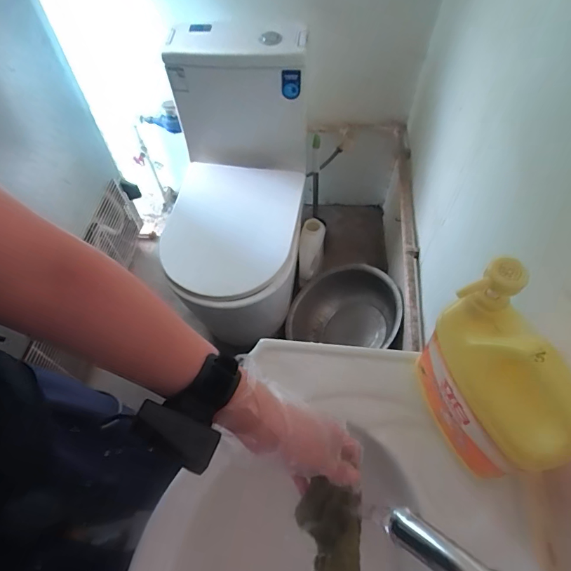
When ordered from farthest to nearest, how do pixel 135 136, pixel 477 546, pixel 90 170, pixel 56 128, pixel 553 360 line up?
1. pixel 135 136
2. pixel 90 170
3. pixel 56 128
4. pixel 477 546
5. pixel 553 360

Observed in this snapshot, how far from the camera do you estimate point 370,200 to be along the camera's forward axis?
1.710 m

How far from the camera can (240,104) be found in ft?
3.908

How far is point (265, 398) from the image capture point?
0.353 m

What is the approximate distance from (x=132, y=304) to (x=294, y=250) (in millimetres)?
867

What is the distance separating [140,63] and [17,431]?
1.225m

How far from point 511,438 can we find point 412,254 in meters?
0.796

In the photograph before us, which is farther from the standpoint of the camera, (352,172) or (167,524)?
(352,172)

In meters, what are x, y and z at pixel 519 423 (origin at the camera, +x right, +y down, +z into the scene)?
(0.181, 0.106, 0.309)

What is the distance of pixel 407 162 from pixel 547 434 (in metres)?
1.115

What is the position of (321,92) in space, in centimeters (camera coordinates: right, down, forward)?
(10.9, -58.2, 120.7)

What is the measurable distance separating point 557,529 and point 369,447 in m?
0.196

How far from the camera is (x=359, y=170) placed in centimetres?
156.9

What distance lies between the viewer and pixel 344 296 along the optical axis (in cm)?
139.3

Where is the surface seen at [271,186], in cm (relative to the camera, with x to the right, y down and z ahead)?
(-4.0, -28.8, 117.0)

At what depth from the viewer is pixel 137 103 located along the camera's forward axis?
4.447 ft

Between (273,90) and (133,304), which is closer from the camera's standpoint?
(133,304)

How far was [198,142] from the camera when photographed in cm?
125.7

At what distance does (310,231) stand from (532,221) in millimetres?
789

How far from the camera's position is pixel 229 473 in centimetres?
49.8

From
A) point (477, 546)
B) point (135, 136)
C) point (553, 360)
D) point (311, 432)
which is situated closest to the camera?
point (553, 360)

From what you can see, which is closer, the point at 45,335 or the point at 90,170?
the point at 45,335

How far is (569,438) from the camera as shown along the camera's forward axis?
283 millimetres
